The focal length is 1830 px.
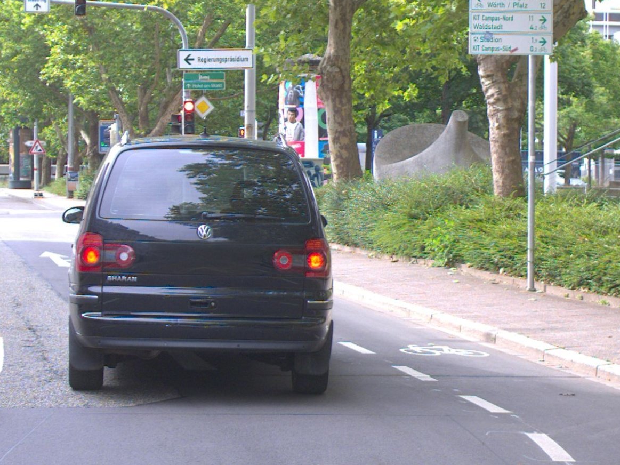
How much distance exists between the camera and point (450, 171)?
104ft

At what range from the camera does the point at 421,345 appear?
16.6 metres

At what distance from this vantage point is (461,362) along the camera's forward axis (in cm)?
1508

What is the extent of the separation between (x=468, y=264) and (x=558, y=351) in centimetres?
974

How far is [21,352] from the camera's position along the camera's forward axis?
48.5ft

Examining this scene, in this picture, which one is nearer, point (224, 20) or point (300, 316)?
point (300, 316)

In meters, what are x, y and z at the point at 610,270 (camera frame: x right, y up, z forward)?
(3.29, -0.41, 20.16)

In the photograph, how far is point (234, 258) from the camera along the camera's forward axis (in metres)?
11.4

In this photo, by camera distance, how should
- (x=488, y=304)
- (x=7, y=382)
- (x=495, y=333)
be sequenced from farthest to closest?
(x=488, y=304) → (x=495, y=333) → (x=7, y=382)

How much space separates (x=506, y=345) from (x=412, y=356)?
1.67 metres

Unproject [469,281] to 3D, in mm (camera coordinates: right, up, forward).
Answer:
(2038, -623, 23427)

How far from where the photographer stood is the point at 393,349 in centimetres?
1602

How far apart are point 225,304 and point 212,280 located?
0.17 m

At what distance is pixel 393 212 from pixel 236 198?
17.7 meters

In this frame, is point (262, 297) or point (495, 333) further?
point (495, 333)

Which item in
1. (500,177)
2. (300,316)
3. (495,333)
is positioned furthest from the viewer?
(500,177)

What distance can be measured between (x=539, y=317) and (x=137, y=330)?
8.16 metres

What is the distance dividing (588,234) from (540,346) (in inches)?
233

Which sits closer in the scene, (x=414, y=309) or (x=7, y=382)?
(x=7, y=382)

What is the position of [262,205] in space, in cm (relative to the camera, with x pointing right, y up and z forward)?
(-30, 17, 1149)

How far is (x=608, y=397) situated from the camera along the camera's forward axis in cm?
1311

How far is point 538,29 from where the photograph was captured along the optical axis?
2144 centimetres

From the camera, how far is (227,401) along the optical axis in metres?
11.9
